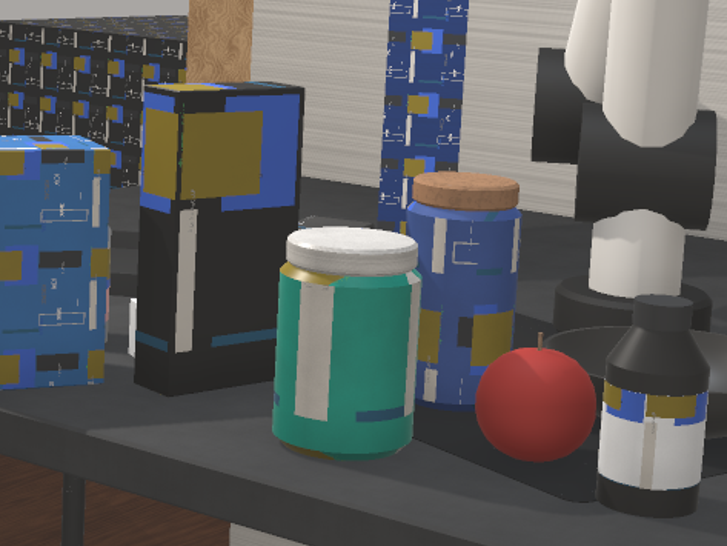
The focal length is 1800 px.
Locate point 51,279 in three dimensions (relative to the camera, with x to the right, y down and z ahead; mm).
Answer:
(-191, 4, 1099)

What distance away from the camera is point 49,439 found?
1.044m

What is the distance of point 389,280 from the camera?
0.985 m

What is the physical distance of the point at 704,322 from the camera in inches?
51.67

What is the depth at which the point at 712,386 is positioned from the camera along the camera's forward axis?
1.162 meters

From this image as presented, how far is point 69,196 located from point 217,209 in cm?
9.0

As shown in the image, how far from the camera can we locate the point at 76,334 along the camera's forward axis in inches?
43.82

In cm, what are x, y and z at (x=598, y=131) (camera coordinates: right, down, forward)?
(16.7, -10.1, 128.8)

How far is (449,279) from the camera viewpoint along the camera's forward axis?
42.98 inches

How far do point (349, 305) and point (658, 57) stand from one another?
382 millimetres

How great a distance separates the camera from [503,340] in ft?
3.647

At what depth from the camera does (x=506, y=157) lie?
6.259 feet

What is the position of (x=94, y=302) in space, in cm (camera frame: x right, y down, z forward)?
(-16.7, 1.8, 111.4)

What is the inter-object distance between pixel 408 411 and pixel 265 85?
242 mm

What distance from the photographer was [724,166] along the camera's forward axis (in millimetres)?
1775
